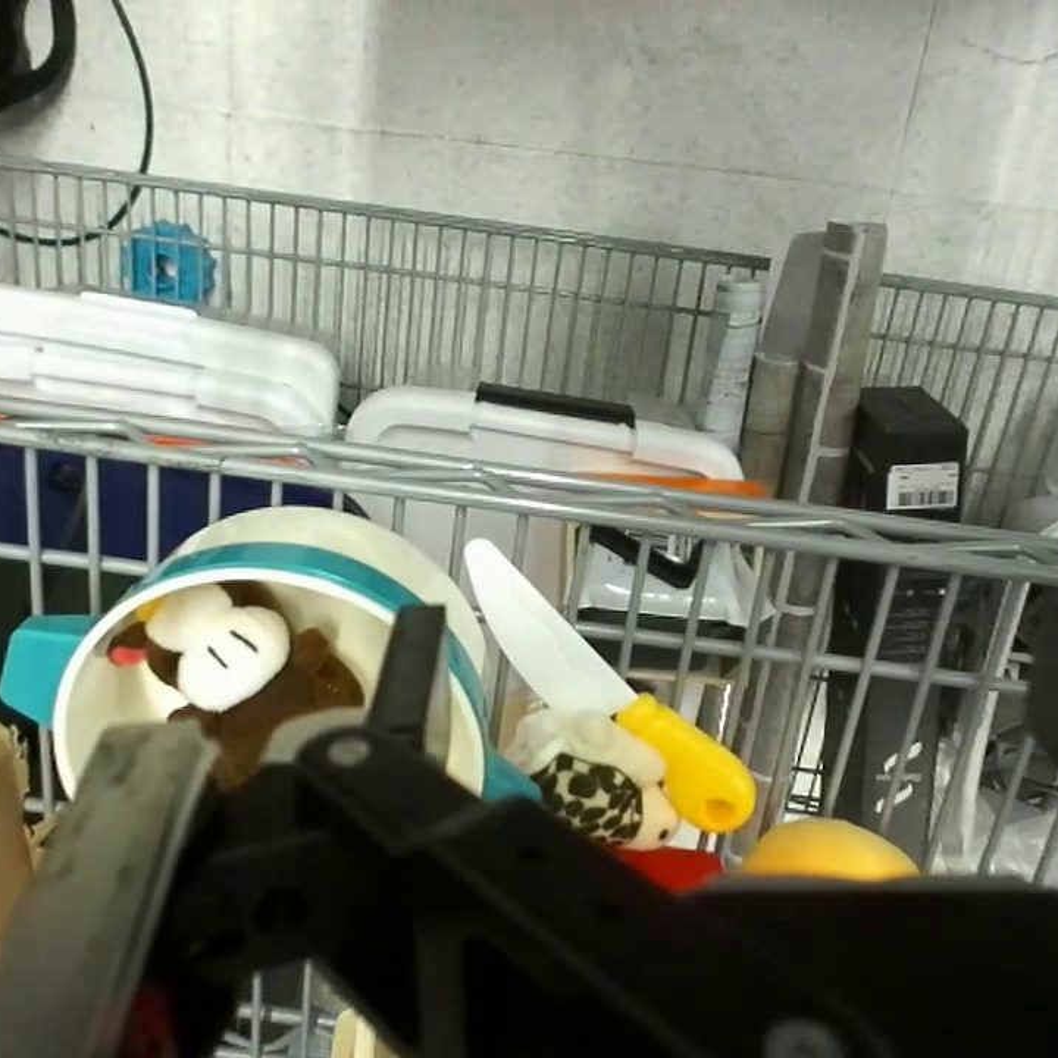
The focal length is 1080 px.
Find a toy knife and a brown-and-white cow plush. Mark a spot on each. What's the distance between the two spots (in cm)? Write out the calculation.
Toy knife: pixel (557, 663), depth: about 36.0 cm
Brown-and-white cow plush: pixel (250, 673), depth: about 32.6 cm
Gap across the image: about 9.3 cm
Depth gap = 36.0 - 32.6 = 3.4 cm
Total distance = sqrt(gap across the image^2 + depth gap^2) = sqrt(9.3^2 + 3.4^2) = 9.9 cm
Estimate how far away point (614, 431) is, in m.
0.767
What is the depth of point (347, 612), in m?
0.353
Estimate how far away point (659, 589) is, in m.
0.746
